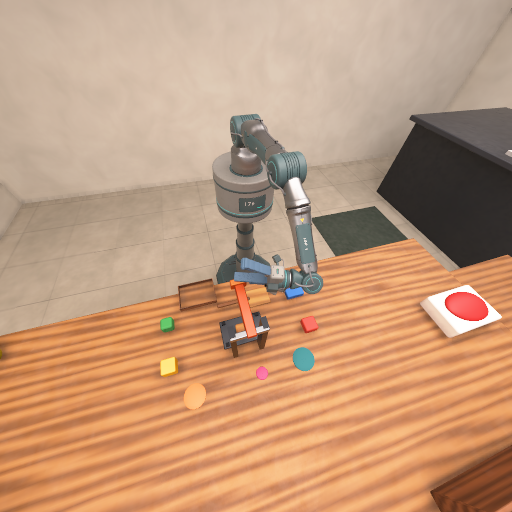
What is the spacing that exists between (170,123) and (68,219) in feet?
5.557

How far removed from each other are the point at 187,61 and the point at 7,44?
143.2 centimetres

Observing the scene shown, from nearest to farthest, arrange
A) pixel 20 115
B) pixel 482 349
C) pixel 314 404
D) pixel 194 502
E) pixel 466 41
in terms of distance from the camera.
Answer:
pixel 194 502 < pixel 314 404 < pixel 482 349 < pixel 20 115 < pixel 466 41

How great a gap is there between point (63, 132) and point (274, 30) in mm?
2473

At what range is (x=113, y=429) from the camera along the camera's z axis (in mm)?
692

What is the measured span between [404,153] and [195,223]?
8.998 feet

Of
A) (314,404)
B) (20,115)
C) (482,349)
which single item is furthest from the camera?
(20,115)

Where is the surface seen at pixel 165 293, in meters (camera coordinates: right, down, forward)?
(-0.851, 0.353, 1.928)

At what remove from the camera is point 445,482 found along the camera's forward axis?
2.112 ft

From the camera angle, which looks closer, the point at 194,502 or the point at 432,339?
the point at 194,502

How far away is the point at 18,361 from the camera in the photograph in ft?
2.645

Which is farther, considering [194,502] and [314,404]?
[314,404]

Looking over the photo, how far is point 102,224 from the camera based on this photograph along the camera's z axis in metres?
2.456

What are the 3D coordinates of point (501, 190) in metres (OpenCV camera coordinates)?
(2.166, -0.578, 1.810)

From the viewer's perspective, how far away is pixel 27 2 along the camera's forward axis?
5.185 ft

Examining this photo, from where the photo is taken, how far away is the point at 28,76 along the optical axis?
1858 mm

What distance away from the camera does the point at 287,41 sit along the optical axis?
2187mm

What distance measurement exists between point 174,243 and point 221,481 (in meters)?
2.048

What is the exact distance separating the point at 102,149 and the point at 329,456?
10.932 feet

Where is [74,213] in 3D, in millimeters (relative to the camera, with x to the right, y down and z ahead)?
(-2263, -530, 2557)

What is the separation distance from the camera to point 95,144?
238.4 cm

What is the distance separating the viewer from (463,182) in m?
2.055

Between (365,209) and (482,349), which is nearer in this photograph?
(482,349)
